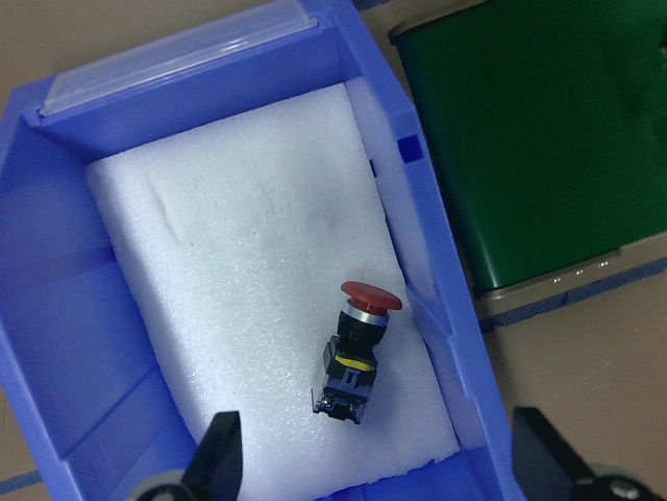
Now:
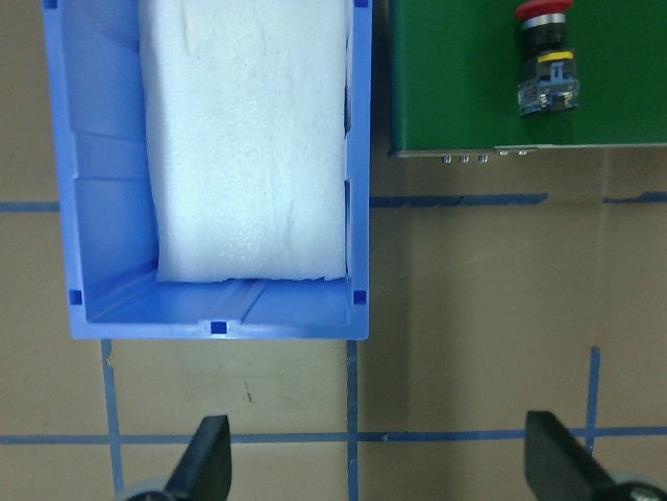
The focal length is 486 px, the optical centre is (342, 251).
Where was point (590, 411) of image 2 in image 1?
out of view
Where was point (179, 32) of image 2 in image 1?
[158, 221]
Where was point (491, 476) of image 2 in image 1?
out of view
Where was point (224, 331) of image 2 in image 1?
out of view
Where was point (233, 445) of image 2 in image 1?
out of view
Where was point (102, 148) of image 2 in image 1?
[106, 426]
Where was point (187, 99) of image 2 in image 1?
[193, 299]
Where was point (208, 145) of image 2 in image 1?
[238, 346]
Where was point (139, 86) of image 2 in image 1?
[128, 300]
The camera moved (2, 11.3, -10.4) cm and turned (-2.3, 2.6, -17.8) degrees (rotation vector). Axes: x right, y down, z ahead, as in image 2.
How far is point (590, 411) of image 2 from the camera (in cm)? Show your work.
Match in image 1: out of view, so can't triangulate
Depth by eye ≈ 50.2 cm
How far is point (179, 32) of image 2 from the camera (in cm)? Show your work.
Match in image 1: (158, 221)
Lens distortion: small
Corrected for the turn = (158, 221) rotated by (2.3, -2.6, 17.8) degrees = (153, 141)
Parallax in y = 141 - 32 = 109 px
Pixels from centre = 141 - 251 = -110 px
Depth = (focal length · move down - pixels from centre · move ahead) / parallax = (486 · 11.3 - (-110) · (-10.4)) / 109 = (5491.8 - 1144) / 109 = 4347.8 / 109 = 39.9 cm
